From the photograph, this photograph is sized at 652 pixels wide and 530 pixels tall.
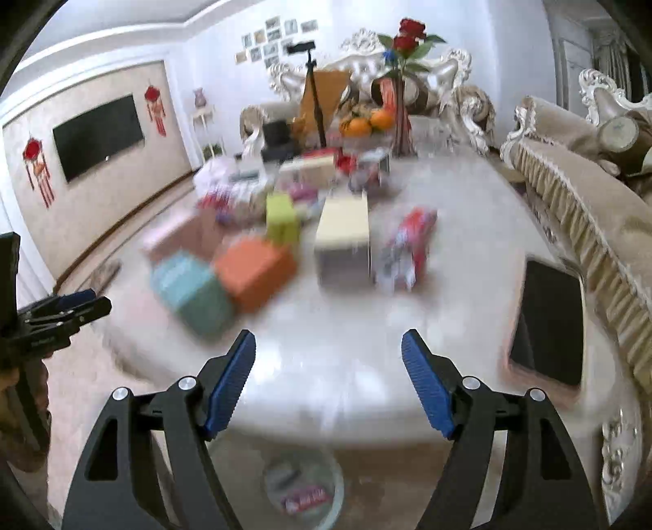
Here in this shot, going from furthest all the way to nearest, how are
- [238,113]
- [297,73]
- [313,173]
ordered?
[238,113], [297,73], [313,173]

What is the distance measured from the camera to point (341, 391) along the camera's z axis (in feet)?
0.478

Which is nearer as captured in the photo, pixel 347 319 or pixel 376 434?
pixel 376 434

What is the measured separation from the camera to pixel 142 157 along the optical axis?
2252 millimetres

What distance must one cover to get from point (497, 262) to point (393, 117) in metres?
0.574

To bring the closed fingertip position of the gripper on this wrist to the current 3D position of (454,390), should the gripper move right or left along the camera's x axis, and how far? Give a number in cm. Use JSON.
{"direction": "right", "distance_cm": 4.0}

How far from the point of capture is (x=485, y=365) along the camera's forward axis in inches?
5.38

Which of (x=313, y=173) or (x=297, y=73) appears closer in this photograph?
(x=313, y=173)

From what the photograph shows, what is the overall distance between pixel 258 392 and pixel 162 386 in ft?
0.306

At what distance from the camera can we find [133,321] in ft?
0.720

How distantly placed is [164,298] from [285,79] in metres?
2.278

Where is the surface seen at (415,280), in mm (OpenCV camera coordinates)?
(73, 10, 205)

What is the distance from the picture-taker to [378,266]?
0.226 m

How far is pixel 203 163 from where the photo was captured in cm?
309.9

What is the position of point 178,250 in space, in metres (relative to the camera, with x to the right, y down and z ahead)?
(-0.173, -0.020, 0.247)

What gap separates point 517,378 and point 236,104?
11.884 ft

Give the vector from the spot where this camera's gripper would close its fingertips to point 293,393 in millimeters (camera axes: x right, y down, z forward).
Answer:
(-25, 46, 19)

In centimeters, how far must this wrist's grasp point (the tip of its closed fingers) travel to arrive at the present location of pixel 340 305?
7.6

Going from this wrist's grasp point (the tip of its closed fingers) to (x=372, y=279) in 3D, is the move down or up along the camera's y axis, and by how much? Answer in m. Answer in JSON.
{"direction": "up", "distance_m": 0.027}

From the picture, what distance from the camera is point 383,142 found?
625 millimetres

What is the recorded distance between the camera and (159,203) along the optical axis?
2.462m

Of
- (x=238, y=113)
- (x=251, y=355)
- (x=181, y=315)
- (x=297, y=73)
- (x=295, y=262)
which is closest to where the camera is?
(x=251, y=355)

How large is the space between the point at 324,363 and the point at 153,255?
211mm

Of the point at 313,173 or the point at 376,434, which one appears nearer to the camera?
the point at 376,434

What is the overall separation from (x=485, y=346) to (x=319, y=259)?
0.146 metres

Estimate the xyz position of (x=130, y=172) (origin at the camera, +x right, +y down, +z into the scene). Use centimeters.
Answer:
(-243.7, -117.4, 213.9)

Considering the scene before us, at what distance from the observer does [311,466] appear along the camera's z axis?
4.41 inches
